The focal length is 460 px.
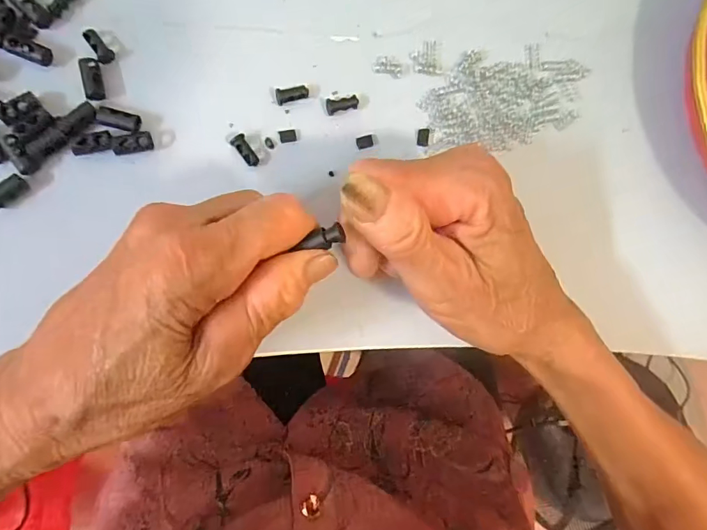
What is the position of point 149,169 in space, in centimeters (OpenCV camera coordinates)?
(-10.4, -4.8, 22.7)

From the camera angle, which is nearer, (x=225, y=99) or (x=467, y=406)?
(x=225, y=99)

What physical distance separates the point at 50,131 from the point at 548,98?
253mm

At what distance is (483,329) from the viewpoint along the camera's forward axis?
0.180 meters

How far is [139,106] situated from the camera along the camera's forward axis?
21.9cm

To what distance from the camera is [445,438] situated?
0.379 meters

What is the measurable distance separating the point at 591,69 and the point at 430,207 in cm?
16.0

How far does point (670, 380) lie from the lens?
681mm

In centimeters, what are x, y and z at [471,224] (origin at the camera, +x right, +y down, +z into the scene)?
(4.3, -1.5, 17.0)

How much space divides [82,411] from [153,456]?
23.7 centimetres

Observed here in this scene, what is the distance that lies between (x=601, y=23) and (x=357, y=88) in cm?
14.4

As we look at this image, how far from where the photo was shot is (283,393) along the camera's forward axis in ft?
1.441

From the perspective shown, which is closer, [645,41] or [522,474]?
[645,41]

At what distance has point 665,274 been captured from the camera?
0.257m

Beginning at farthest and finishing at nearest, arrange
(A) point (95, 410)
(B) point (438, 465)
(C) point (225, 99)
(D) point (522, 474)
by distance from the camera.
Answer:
(D) point (522, 474) > (B) point (438, 465) > (C) point (225, 99) > (A) point (95, 410)

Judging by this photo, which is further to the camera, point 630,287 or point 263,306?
point 630,287

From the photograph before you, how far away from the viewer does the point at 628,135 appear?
0.259 m

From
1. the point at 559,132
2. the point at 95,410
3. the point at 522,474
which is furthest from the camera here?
the point at 522,474

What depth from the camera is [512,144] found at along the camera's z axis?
250 millimetres

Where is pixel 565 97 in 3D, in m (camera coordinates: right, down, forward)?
(0.116, -0.092, 0.256)

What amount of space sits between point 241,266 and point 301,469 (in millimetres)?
198

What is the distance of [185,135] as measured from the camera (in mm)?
224

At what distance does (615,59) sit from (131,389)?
0.953 ft
